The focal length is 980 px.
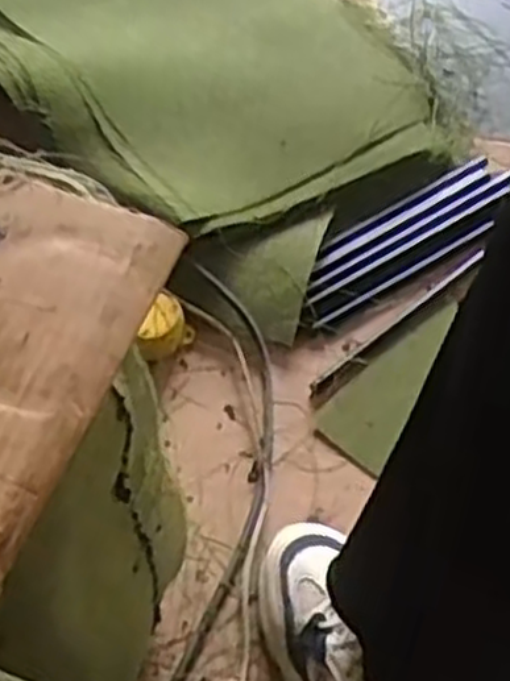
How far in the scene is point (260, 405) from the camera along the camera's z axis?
0.80m

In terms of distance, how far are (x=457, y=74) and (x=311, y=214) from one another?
10.31 inches

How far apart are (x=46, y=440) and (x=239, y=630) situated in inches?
13.83

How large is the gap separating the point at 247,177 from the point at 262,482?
10.67 inches

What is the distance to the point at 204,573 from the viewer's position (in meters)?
0.72

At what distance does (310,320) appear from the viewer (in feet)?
2.74

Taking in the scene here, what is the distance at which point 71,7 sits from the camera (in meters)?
0.96

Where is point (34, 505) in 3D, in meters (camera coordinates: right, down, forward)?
(-0.087, 0.065, 0.393)

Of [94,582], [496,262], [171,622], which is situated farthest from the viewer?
[171,622]

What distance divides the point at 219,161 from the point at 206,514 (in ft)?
1.01

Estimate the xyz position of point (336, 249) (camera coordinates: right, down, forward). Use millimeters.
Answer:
(72, -81, 869)

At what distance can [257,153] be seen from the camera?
0.88 metres

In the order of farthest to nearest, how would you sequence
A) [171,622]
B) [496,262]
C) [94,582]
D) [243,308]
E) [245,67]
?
[245,67] → [243,308] → [171,622] → [94,582] → [496,262]

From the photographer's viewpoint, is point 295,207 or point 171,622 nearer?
point 171,622

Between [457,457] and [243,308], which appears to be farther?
[243,308]

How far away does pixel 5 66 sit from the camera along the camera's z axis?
2.947 feet

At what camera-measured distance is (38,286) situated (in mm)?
440

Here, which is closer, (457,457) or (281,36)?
(457,457)

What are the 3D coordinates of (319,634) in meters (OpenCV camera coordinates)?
(0.041, 0.186, 0.626)

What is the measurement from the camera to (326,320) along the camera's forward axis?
839mm

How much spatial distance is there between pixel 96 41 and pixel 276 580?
53.7 cm

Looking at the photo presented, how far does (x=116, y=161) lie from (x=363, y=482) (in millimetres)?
350

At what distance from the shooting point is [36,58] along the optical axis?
2.949 ft
